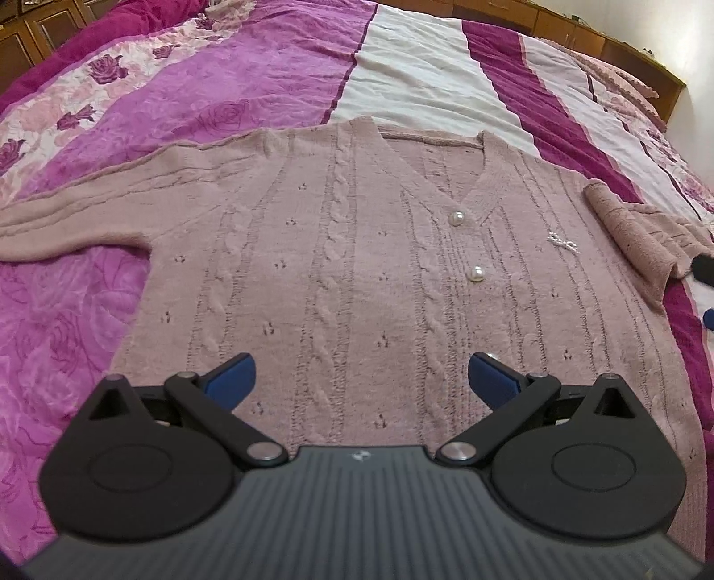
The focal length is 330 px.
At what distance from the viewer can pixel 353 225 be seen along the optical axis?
0.848 ft

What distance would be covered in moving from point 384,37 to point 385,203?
2.164ft

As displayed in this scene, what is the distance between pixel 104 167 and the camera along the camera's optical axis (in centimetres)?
28.9

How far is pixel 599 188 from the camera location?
300 mm

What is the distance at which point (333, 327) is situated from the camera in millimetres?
197

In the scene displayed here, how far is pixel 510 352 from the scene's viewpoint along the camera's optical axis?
0.193 meters

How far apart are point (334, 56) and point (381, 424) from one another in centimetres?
67.4

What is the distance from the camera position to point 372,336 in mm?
196

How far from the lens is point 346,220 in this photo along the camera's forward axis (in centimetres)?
26.3

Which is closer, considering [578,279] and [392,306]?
[392,306]

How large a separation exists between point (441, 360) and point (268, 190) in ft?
0.669

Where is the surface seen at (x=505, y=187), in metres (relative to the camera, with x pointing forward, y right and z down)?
(0.315, 0.150, -0.091)

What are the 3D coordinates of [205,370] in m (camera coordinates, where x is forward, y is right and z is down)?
(0.172, -0.091, 0.056)

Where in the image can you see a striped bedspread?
[424,75]

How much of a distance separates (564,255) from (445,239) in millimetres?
115

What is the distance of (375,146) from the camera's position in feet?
1.102

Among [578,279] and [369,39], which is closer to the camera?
[578,279]

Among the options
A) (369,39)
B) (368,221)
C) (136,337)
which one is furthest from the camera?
(369,39)
